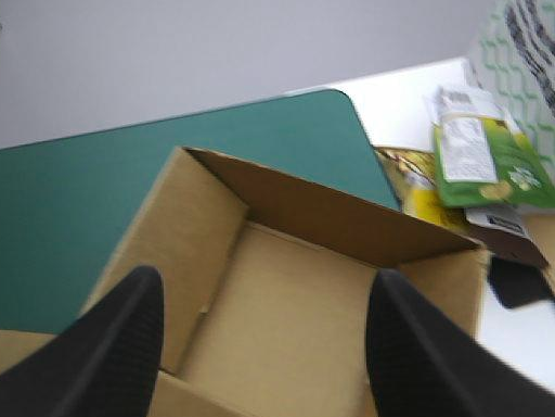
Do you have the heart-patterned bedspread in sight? nope
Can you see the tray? yep
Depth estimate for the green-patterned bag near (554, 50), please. approximately 50.1 centimeters
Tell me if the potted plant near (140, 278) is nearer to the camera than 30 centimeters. I can't see the potted plant here.
